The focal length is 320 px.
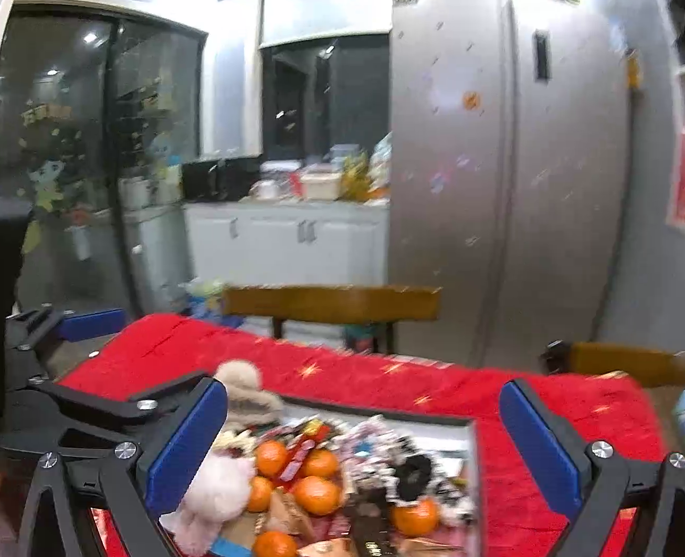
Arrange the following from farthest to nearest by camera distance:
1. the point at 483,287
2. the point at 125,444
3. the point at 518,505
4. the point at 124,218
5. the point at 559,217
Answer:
the point at 124,218 → the point at 483,287 → the point at 559,217 → the point at 518,505 → the point at 125,444

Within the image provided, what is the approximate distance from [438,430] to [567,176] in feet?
3.257

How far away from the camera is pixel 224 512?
0.598ft

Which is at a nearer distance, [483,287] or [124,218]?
[483,287]

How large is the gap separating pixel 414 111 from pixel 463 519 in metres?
1.084

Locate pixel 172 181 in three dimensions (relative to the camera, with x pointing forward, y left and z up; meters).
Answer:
(1.885, 1.140, 0.648)

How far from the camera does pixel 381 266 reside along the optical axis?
1.639m

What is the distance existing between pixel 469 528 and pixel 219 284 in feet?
6.315

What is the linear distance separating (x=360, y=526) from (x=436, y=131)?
41.99 inches

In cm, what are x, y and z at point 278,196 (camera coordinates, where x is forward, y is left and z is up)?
(178.4, 36.8, 46.5)

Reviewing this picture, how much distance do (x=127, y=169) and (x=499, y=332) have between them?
205.4 cm

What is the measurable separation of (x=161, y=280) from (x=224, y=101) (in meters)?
1.295

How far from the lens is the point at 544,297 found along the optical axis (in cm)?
103.5

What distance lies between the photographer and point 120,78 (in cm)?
123.6

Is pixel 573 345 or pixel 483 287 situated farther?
pixel 483 287

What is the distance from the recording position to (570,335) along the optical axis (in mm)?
1046

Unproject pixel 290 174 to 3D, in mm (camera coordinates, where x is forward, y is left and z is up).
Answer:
(1837, 312, 614)

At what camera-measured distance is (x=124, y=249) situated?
1549 mm

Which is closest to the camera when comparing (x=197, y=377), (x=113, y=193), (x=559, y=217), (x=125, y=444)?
(x=125, y=444)

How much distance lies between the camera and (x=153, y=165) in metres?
1.680

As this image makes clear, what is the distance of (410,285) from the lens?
3.933 feet

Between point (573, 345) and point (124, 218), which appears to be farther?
point (124, 218)

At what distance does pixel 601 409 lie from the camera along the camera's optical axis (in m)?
0.317
